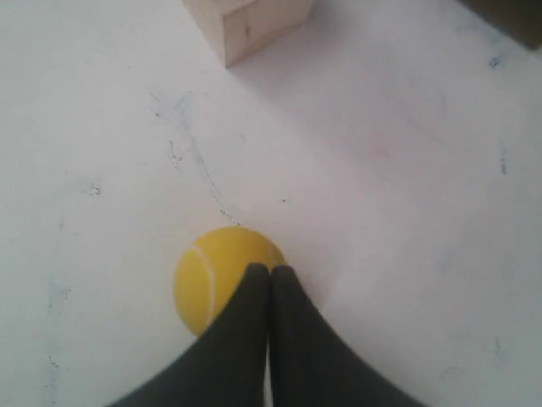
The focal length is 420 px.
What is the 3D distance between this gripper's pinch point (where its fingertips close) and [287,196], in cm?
13.6

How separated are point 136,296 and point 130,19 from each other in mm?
167

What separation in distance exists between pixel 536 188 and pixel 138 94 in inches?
10.04

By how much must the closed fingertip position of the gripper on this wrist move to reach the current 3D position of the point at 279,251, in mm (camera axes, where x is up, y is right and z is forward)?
(-6, 6, 122)

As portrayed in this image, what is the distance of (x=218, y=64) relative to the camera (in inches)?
10.22

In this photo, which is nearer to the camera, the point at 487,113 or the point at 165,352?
the point at 165,352

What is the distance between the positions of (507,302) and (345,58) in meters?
0.180

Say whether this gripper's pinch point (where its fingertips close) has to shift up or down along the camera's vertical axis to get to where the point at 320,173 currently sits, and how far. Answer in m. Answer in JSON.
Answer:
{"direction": "up", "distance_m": 0.039}

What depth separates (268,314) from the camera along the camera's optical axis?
0.093 m

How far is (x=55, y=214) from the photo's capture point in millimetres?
240

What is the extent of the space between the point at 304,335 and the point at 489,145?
0.776 feet

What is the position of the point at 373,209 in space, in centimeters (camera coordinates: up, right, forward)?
(-1.5, 6.3, 25.7)

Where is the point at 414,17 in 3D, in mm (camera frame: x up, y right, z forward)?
(110, 95, 275)

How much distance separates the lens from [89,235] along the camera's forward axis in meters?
0.240

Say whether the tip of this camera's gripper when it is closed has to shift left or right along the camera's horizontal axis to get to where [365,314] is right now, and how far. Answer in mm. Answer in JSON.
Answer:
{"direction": "right", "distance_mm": 57}

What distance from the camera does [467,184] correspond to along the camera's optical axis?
264 millimetres

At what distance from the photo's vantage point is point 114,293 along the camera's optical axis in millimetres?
238

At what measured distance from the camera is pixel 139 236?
0.797 ft

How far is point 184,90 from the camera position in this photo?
0.838 feet

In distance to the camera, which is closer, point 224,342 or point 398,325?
point 224,342

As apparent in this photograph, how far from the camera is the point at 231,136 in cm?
25.5

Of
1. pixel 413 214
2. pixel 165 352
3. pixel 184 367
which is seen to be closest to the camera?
pixel 184 367

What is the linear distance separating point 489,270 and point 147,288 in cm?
20.6

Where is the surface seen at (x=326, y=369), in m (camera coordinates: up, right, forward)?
(-0.030, 0.009, 0.069)

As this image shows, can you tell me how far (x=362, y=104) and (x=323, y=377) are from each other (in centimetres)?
22.0

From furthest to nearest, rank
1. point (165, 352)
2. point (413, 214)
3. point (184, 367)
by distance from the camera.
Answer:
point (413, 214), point (165, 352), point (184, 367)

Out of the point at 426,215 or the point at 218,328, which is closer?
the point at 218,328
